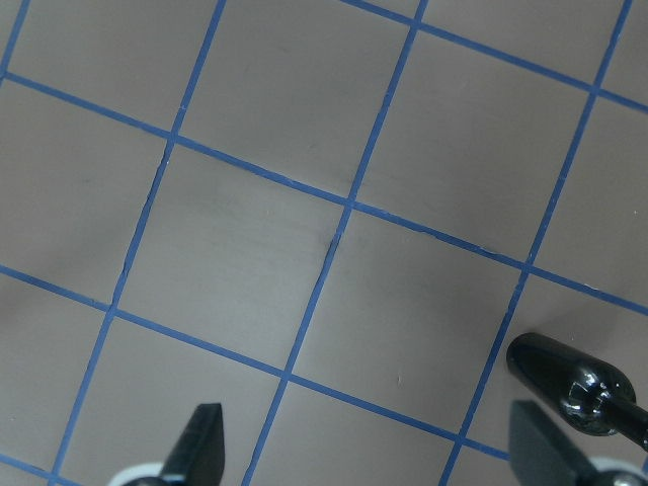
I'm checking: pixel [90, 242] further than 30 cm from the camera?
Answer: Yes.
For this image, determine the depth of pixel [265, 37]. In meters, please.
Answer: 0.593
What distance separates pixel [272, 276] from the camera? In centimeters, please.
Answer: 60.3
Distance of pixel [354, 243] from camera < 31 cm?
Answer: No.
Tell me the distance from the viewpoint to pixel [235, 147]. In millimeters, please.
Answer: 598
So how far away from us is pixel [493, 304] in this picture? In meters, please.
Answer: 0.600
